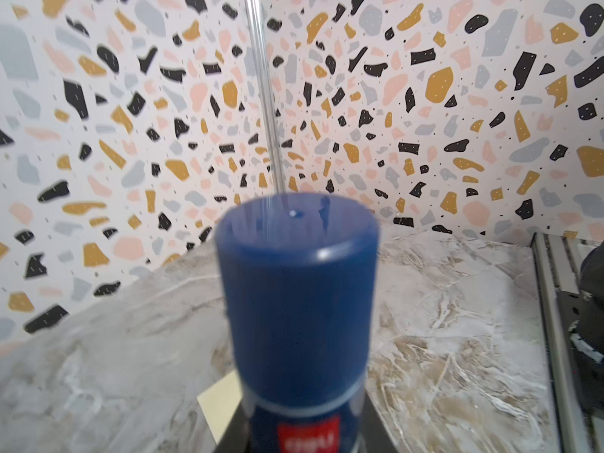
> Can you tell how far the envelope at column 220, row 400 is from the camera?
31.2cm
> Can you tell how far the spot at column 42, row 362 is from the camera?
40.0cm
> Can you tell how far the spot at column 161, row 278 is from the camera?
56.5cm
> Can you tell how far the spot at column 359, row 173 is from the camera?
75.7cm
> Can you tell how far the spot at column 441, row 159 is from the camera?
62.2cm
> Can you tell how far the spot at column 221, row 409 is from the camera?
30.2cm
